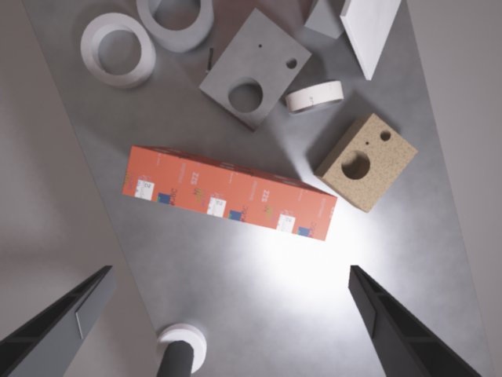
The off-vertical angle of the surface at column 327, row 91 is 77 degrees.
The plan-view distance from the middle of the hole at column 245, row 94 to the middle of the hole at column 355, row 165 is 20 centimeters.
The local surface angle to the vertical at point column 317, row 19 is 0 degrees.
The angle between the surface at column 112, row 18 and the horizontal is 0 degrees.
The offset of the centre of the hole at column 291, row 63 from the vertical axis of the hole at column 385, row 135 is 18 centimeters.
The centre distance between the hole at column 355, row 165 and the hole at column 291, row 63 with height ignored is 18 centimeters.
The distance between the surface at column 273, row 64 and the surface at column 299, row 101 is 7 centimeters.
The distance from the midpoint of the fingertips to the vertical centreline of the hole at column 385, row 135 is 25 centimeters.
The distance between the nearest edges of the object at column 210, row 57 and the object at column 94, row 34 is 8 centimeters.
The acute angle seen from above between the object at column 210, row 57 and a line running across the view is 80 degrees.
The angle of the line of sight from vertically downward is 8 degrees.
